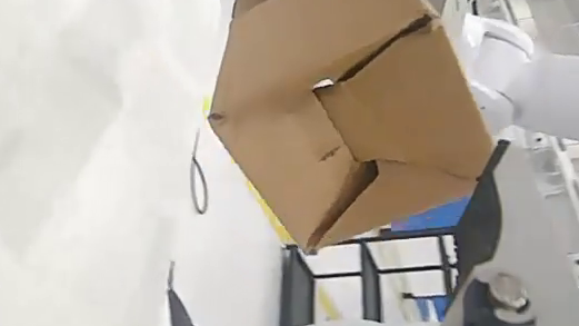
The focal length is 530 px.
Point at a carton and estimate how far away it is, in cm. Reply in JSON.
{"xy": [345, 108], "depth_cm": 19.9}
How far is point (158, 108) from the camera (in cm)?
50.5
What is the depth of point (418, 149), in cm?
19.9
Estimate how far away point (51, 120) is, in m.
0.353
